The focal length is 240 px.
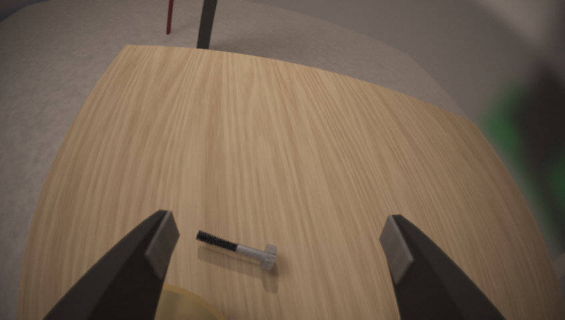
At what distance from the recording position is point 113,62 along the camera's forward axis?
0.834ft

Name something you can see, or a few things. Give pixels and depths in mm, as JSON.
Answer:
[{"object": "bolt", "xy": [242, 249], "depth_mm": 149}]

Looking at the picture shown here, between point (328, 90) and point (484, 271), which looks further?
point (328, 90)

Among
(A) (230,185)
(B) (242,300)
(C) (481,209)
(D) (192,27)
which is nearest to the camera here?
(B) (242,300)

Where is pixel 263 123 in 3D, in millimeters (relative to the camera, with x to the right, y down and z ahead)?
(-21, -41, 259)

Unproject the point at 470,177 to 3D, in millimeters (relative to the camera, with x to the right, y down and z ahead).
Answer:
(360, 34, 351)

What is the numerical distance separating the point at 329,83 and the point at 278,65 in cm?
9.2

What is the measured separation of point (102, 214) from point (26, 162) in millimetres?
1364

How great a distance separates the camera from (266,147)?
23.6cm

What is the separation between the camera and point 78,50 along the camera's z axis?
1412mm

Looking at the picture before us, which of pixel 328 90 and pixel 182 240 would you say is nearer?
pixel 182 240

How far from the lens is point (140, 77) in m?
0.25

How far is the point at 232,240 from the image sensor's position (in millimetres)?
164

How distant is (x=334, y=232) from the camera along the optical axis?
195 millimetres

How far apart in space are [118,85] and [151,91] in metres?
0.05

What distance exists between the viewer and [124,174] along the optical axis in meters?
0.17

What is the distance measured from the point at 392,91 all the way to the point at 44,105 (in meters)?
1.90

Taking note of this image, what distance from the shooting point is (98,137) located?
177 millimetres
